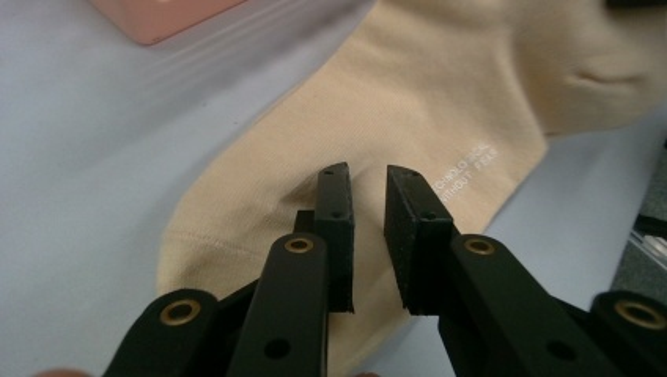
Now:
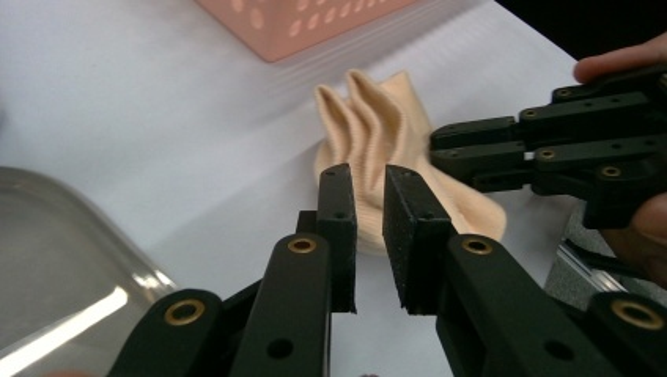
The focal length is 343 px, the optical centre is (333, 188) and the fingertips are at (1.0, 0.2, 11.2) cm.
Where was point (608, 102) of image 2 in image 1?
out of view
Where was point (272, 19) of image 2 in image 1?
out of view
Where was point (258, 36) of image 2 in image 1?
[114, 7]
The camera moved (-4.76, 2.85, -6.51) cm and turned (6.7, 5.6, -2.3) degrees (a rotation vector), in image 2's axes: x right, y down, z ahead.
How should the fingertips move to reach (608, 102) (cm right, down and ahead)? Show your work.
Match in image 1: out of view, so can't triangulate
Depth by eye ≈ 15.4 cm
Right of the camera ≈ 12.5 cm
Down from the camera ≈ -3.9 cm
Offset = (right, down, depth) - fingertips = (12.5, -3.9, 15.4) - (1.0, 0.2, 11.2) = (11.5, -4.1, 4.2) cm
Between the fingers? no
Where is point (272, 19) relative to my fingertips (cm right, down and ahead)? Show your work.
Match in image 1: out of view, so can't triangulate
Depth by eye ≈ 17.3 cm
Right of the camera = (x - centre x) × depth / focal length = (272 - 333) × 17.3 / 343 = -3.1 cm
Down from the camera = (y - centre y) × depth / focal length = (19 - 188) × 17.3 / 343 = -8.5 cm
Offset = (right, down, depth) - fingertips = (-3.1, -8.5, 17.3) - (1.0, 0.2, 11.2) = (-4.1, -8.7, 6.1) cm
Between the fingers? no
